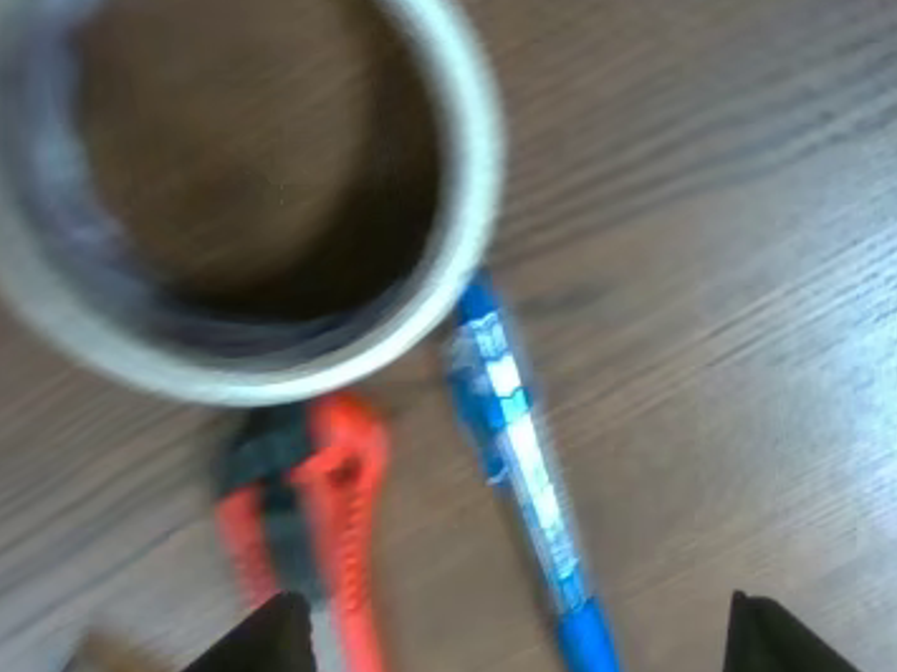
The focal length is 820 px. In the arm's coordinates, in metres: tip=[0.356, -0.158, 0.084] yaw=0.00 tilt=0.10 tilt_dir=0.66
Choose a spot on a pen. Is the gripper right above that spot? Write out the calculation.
Pen: pixel (491, 387)
Where the gripper would land: (495, 351)
Error right in the picture ≈ -0.001 m
Error up in the picture ≈ -0.009 m
Picture right, in the arm's axes = (cos(yaw), sin(yaw)) = (cos(0.00), sin(0.00)) = (1.000, 0.000)
Picture up, in the arm's axes = (-sin(yaw), cos(yaw)) = (0.000, 1.000)
Move = error right × picture right + error up × picture up = -0.001 × (1.000, 0.000) + (-0.009) × (0.000, 1.000) = (-0.001, -0.009) m
Target = tip + move = (0.356, -0.158) + (-0.001, -0.009) = (0.355, -0.167) m
Length of the move = √((-0.001)² + (-0.009)²) = 0.009 m
Lined up (within 0.02 m)? 0.009 < 0.02, so yes
